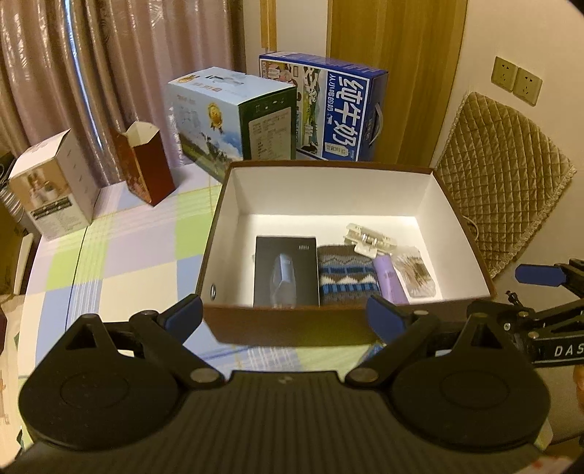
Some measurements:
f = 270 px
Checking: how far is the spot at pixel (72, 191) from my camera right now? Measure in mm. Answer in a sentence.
The spot at pixel (72, 191) is at a depth of 407 mm.
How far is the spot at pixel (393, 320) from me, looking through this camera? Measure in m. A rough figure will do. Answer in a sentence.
The spot at pixel (393, 320) lies at roughly 0.11 m from the camera.
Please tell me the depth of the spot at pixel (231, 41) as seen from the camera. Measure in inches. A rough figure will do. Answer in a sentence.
In this image, the depth of the spot at pixel (231, 41) is roughly 42 in.
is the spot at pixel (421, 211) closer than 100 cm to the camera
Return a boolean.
True
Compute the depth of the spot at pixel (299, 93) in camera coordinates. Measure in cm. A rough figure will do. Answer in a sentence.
The camera sees the spot at pixel (299, 93) at a depth of 53 cm.
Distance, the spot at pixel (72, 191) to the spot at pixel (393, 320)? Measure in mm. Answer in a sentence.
Taking depth into account, the spot at pixel (72, 191) and the spot at pixel (393, 320) are 562 mm apart.
